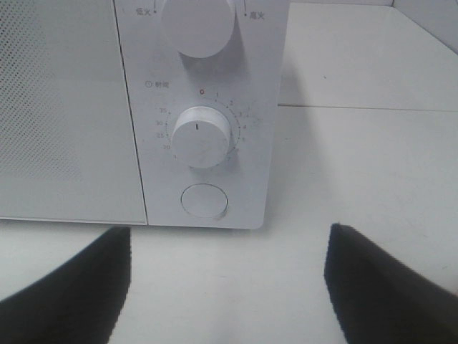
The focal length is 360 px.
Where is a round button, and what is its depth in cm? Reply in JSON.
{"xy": [202, 200], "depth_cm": 27.2}
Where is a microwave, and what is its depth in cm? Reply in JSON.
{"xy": [139, 103], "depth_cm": 22.7}
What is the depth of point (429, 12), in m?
0.801
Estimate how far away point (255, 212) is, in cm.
27.9
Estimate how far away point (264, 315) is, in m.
0.248
